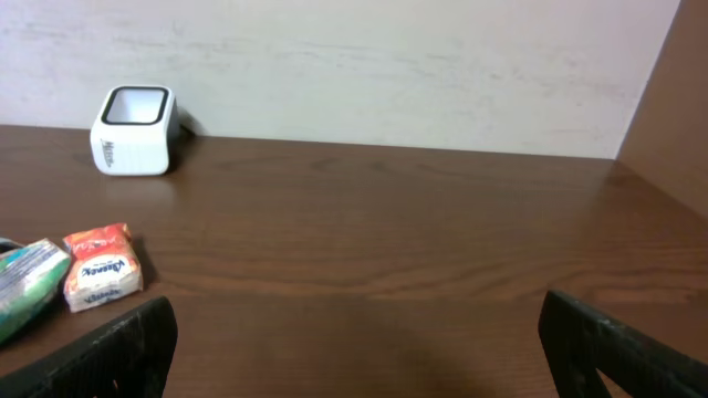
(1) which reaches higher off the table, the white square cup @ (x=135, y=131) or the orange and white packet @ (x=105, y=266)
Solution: white square cup
